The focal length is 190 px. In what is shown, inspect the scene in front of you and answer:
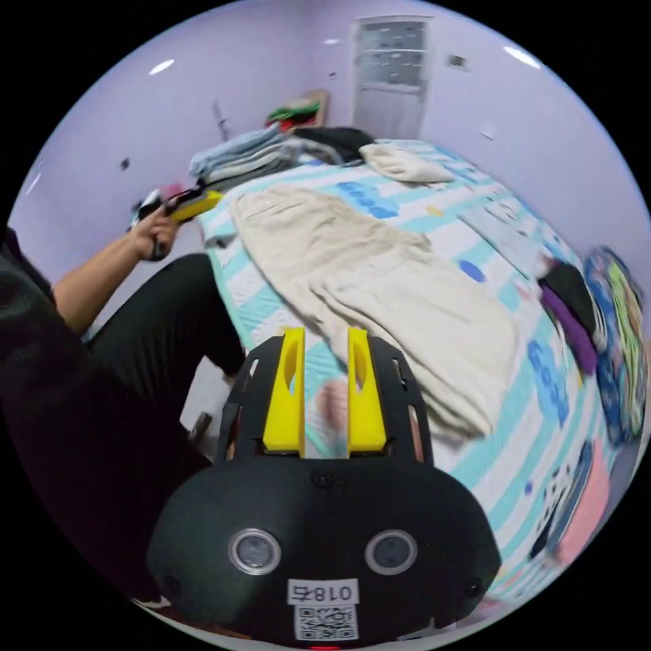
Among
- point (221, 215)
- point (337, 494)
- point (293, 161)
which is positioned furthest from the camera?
point (293, 161)

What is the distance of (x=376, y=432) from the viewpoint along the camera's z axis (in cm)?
6.3

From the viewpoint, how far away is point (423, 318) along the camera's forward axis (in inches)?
10.39

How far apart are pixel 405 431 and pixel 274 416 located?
0.050m

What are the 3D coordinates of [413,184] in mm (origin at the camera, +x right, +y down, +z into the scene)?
(316, -544, 541)

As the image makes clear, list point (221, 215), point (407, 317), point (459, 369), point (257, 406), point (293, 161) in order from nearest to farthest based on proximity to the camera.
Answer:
1. point (257, 406)
2. point (459, 369)
3. point (407, 317)
4. point (221, 215)
5. point (293, 161)

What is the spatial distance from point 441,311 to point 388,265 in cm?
12.5

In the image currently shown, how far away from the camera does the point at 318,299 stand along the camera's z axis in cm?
29.0

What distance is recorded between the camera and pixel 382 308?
0.275 meters

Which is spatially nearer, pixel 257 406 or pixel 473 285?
pixel 257 406

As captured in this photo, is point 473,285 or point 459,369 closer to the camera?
point 459,369

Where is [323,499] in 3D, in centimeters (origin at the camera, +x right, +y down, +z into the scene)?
(-0.1, 4.5, 4.0)

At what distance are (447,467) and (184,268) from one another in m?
0.568

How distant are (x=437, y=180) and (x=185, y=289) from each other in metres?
0.921

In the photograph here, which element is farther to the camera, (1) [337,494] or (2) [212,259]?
(2) [212,259]

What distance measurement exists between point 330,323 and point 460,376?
0.188 meters

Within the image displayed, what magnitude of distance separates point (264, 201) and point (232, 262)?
185 mm

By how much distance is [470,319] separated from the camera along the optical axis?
0.840ft

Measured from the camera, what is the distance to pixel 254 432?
6.2 centimetres

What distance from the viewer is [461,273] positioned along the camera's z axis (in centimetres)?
29.4

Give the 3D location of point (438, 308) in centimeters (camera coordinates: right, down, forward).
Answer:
(17.4, -3.7, 27.1)

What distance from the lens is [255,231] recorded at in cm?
37.1

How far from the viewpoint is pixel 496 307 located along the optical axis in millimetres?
257
